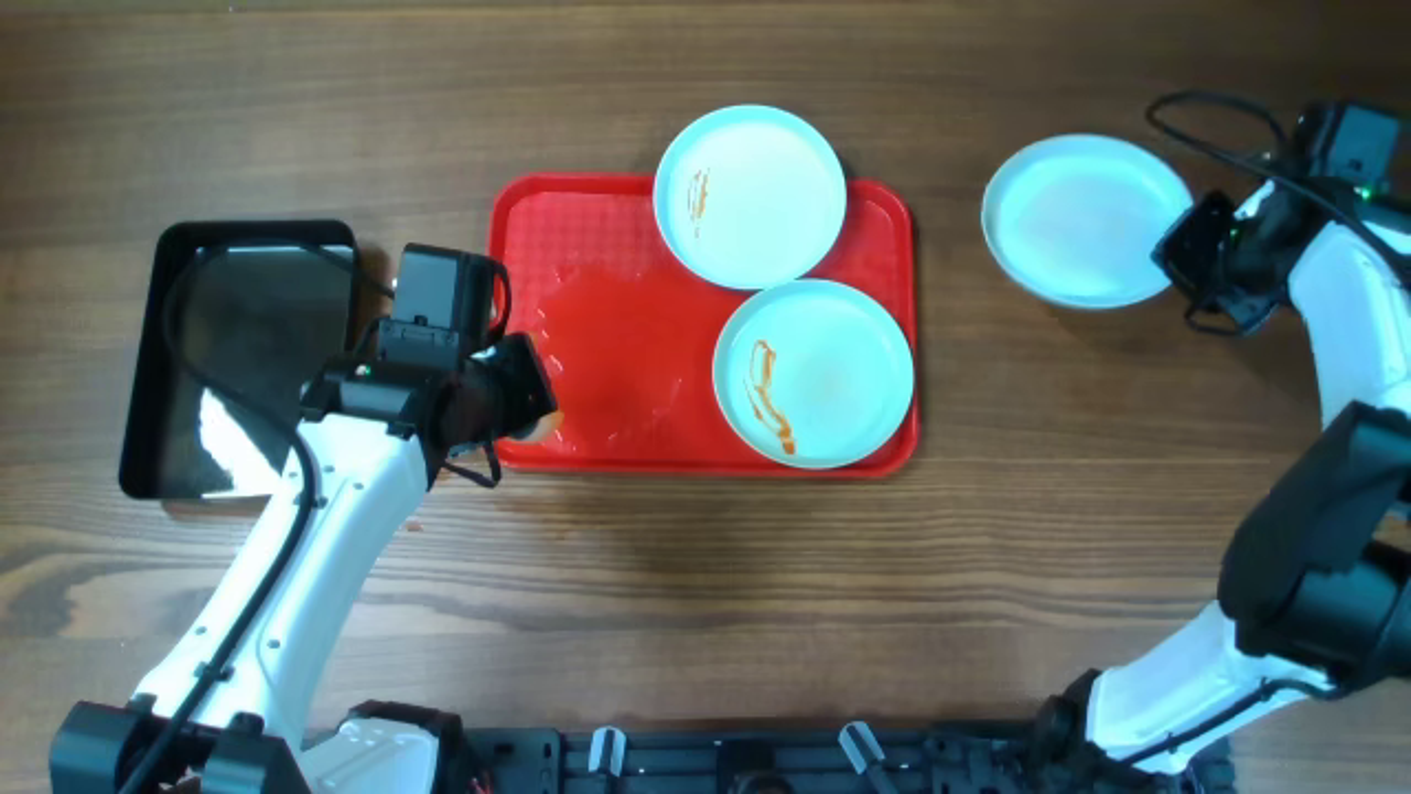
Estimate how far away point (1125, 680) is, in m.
0.659
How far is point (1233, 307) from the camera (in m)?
0.781
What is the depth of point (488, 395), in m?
0.682
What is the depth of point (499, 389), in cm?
70.3
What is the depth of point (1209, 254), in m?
0.765
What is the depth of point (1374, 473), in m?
0.449
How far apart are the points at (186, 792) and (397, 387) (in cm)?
22.2
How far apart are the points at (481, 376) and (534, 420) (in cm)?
6.6
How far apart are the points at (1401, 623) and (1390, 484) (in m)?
0.070
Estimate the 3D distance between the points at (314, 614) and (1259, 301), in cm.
71.0
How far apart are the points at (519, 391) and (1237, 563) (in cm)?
47.2
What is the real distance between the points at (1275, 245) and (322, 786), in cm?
64.5
